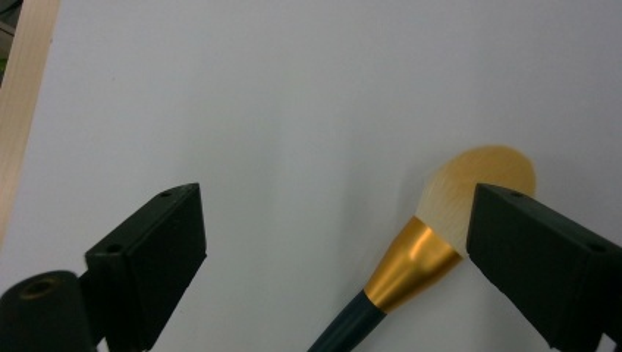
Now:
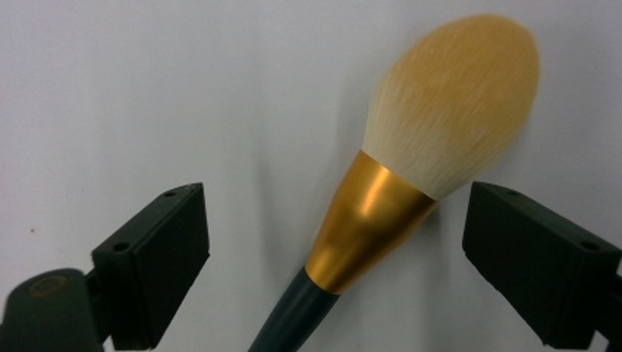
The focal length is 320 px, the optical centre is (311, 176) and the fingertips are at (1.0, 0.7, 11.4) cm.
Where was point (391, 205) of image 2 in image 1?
[432, 255]
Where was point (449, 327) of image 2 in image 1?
out of view
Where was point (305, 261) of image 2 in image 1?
[364, 286]
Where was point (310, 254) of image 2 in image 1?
[368, 282]
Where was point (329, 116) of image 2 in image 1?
[393, 190]
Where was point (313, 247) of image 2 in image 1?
[371, 277]
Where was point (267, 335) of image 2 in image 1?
[327, 337]
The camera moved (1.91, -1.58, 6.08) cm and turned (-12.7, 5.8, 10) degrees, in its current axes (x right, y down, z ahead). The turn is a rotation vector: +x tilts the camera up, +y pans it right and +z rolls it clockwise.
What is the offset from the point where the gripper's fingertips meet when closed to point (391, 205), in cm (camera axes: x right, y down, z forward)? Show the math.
In image 1: (432, 255)
Lens distortion: small
With the camera's turn undone = (432, 255) rotated by (12.7, -5.8, -10) degrees = (399, 163)
Shift in y = 163 - 205 = -42 px
Pixels from centre = 163 - 176 = -13 px
Depth = (focal length · move down - pixels from centre · move ahead) / shift = (320 · (-1.58) - (-13) · 6.08) / (-42) = (-505.6 - (-79.04)) / (-42) = -426.56 / (-42) = 10.2 cm
Right of the camera = (x - centre x) · depth / focal length = (391 - 311) · 10.2 / 320 = 2.5 cm
Down from the camera = (y - centre y) · depth / focal length = (205 - 176) · 10.2 / 320 = 0.9 cm
Offset = (right, down, depth) - fingertips = (2.5, 0.9, 10.2) - (1.0, 0.7, 11.4) = (1.5, 0.2, -1.2) cm
Between the fingers? yes
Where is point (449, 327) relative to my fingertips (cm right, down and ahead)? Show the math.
In image 1: out of view, so can't triangulate
Estimated depth ≈ 12.0 cm
Right of the camera = (x - centre x) · depth / focal length = (449 - 311) · 12.0 / 320 = 5.2 cm
Down from the camera = (y - centre y) · depth / focal length = (327 - 176) · 12.0 / 320 = 5.7 cm
Offset = (right, down, depth) - fingertips = (5.2, 5.7, 12.0) - (1.0, 0.7, 11.4) = (4.2, 5.0, 0.6) cm
Between the fingers? no
